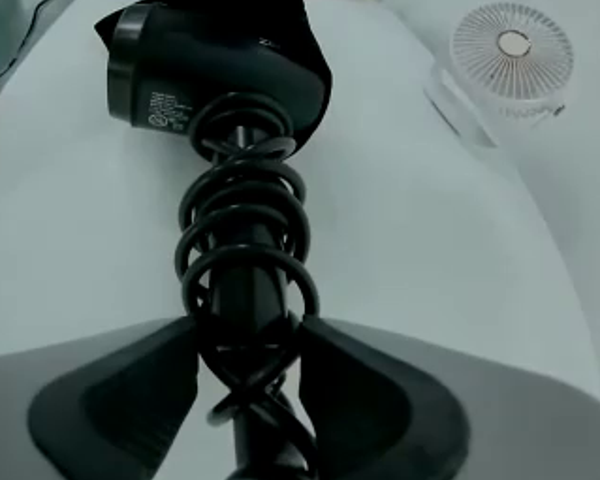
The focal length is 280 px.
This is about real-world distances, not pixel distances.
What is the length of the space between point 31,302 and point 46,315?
0.010 meters

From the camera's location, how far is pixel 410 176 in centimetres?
25.4

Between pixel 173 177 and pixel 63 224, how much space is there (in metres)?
0.070

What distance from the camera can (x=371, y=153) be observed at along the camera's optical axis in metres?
0.246

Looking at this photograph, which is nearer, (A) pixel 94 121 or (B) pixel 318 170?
(A) pixel 94 121

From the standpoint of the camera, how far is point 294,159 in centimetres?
20.4

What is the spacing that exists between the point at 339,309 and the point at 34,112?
239 mm

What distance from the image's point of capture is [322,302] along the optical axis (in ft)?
0.546

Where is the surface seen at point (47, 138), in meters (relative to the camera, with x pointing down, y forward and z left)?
(-0.058, 0.128, 0.158)

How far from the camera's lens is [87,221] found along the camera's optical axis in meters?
0.126

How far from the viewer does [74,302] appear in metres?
0.111

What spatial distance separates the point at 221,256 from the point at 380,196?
0.156 metres

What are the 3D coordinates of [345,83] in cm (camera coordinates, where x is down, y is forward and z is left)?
(-17.0, 28.5, -5.5)

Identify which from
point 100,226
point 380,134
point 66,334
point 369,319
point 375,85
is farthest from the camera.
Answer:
point 375,85

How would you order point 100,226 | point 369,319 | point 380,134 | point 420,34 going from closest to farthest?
point 100,226 < point 369,319 < point 380,134 < point 420,34

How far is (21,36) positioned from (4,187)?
2.062 meters

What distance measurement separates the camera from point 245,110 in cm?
13.1

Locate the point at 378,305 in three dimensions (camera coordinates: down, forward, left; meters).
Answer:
(0.042, 0.182, -0.050)

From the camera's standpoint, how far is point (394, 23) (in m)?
0.498

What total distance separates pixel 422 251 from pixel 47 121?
28.6 centimetres

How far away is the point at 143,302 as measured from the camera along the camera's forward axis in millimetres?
126

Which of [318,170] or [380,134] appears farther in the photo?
[380,134]

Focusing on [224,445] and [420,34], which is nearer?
[224,445]
